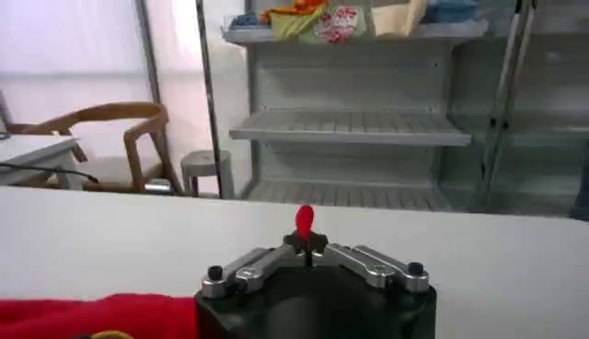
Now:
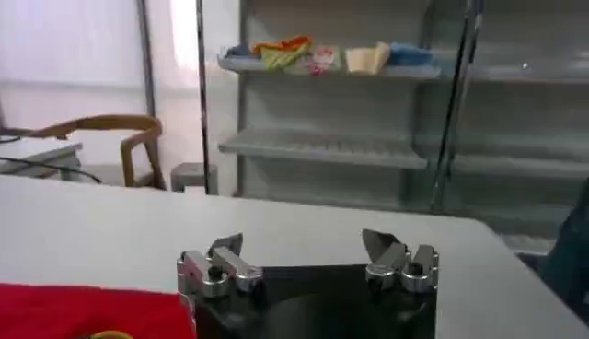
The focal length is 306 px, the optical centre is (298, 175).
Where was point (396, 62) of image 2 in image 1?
[433, 18]
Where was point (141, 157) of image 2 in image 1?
[147, 147]
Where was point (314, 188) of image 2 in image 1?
[336, 172]
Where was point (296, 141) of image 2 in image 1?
[316, 121]
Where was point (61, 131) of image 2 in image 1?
[62, 124]
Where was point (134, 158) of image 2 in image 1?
[140, 150]
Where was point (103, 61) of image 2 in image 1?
[100, 45]
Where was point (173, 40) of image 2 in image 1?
[172, 17]
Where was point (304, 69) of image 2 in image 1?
[322, 36]
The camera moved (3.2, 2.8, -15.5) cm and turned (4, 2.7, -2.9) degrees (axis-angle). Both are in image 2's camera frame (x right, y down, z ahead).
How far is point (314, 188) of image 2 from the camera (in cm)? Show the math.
Same point in image 1: (336, 172)
Lens distortion: small
With the camera's turn undone = (336, 172) rotated by (-4, -2.7, 2.9) degrees = (321, 195)
Shift in x = 321 - 314 = 7 px, too small to triangulate
Depth ≈ 172.2 cm
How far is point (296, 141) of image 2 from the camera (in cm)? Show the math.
Same point in image 1: (316, 121)
Lens distortion: small
With the camera's turn undone = (316, 121) rotated by (-4, -2.7, 2.9) degrees = (304, 143)
Shift in x = 304 - 296 = 8 px, too small to triangulate
Depth ≈ 147.5 cm
